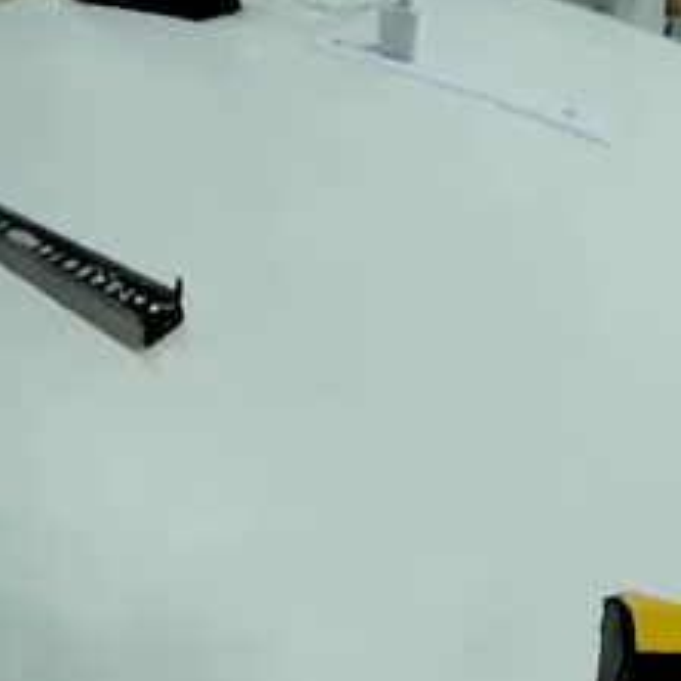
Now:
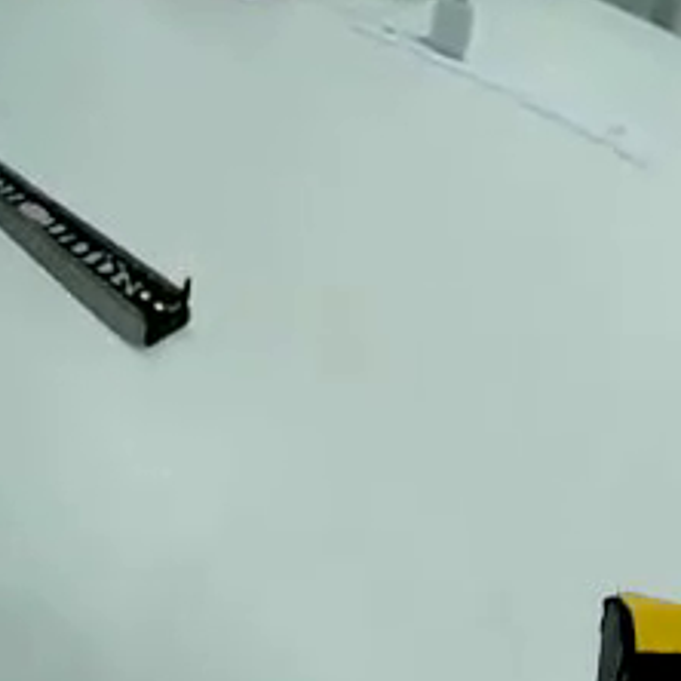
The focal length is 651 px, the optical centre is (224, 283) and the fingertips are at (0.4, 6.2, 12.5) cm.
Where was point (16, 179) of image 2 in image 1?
[0, 209]
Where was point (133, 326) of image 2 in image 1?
[130, 330]
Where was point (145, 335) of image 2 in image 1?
[143, 338]
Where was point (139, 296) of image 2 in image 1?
[134, 300]
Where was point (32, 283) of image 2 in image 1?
[24, 303]
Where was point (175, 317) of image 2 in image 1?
[170, 318]
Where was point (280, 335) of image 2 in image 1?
[270, 329]
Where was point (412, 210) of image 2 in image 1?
[381, 203]
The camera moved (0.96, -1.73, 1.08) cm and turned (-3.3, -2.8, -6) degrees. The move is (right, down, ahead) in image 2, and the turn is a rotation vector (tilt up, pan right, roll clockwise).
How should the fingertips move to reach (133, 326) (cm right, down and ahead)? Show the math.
In image 1: (130, 330)
Lens distortion: small
Corrected for the turn = (130, 330) rotated by (3.3, 2.8, 6) degrees = (160, 284)
Disparity in y = 284 - 326 = -42 px
Pixels from centre = 284 - 283 = 1 px
Depth = (focal length · move down - pixels from centre · move ahead) / disparity = (651 · (-1.73) - 1 · 1.08) / (-42) = (-1126.23 - 1.08) / (-42) = -1127.31 / (-42) = 26.8 cm
Right of the camera = (x - centre x) · depth / focal length = (133 - 224) · 26.8 / 651 = -3.7 cm
Down from the camera = (y - centre y) · depth / focal length = (326 - 283) · 26.8 / 651 = 1.8 cm
From the fingertips = (right, down, depth) - fingertips = (-3.7, 1.8, 26.8) - (0.4, 6.2, 12.5) = (-4.1, -4.4, 14.3) cm
Between the fingers? no
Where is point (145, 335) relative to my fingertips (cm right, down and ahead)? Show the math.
In image 1: (143, 338)
Lens distortion: small
Corrected for the turn = (143, 338) rotated by (3.3, 2.8, 6) degrees = (172, 293)
Disparity in y = 293 - 335 = -42 px
Pixels from centre = 293 - 283 = 10 px
Depth = (focal length · move down - pixels from centre · move ahead) / disparity = (651 · (-1.73) - 10 · 1.08) / (-42) = (-1126.23 - 10.8) / (-42) = -1137.03 / (-42) = 27.1 cm
Right of the camera = (x - centre x) · depth / focal length = (145 - 224) · 27.1 / 651 = -3.3 cm
Down from the camera = (y - centre y) · depth / focal length = (335 - 283) · 27.1 / 651 = 2.2 cm
From the fingertips = (right, down, depth) - fingertips = (-3.3, 2.2, 27.1) - (0.4, 6.2, 12.5) = (-3.7, -4.0, 14.6) cm
Between the fingers? no
